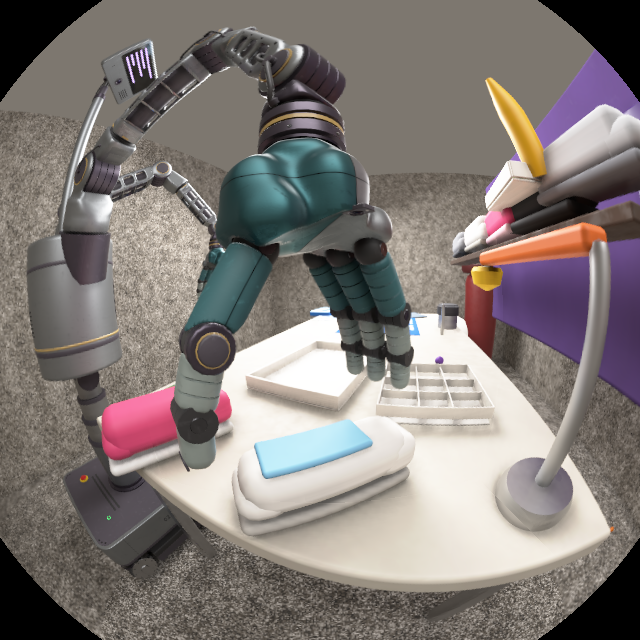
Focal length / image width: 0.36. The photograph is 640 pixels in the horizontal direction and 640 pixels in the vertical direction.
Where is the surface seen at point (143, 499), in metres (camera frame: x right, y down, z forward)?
(-0.649, 0.660, 0.495)

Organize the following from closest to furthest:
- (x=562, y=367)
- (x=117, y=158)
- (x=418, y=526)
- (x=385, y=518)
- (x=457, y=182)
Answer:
(x=418, y=526) < (x=385, y=518) < (x=117, y=158) < (x=562, y=367) < (x=457, y=182)

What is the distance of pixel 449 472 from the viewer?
0.248 m

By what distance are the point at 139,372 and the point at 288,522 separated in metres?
1.840

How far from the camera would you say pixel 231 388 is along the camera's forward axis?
0.569 meters

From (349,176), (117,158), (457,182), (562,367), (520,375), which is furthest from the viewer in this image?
(457,182)

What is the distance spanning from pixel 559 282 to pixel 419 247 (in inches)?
83.24

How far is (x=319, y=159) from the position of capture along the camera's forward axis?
0.136 meters

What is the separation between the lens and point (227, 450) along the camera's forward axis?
1.077ft

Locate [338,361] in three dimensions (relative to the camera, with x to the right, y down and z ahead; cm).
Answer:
(5.9, 13.3, 73.9)

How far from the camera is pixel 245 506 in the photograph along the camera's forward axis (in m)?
0.173

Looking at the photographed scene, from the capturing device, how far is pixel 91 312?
44.1 cm

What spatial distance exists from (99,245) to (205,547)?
1.069 m

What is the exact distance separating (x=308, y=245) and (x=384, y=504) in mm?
307

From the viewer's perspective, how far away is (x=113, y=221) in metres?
1.104

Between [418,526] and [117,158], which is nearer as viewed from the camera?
[418,526]

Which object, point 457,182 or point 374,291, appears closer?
point 374,291

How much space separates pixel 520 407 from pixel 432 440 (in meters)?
0.247

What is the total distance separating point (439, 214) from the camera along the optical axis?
2.358 metres

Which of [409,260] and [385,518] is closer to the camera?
[385,518]

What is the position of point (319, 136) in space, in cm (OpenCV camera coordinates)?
(0.0, -14.9, 14.8)

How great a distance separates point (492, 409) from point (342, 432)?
0.301 meters

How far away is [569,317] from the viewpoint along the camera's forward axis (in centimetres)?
49.9
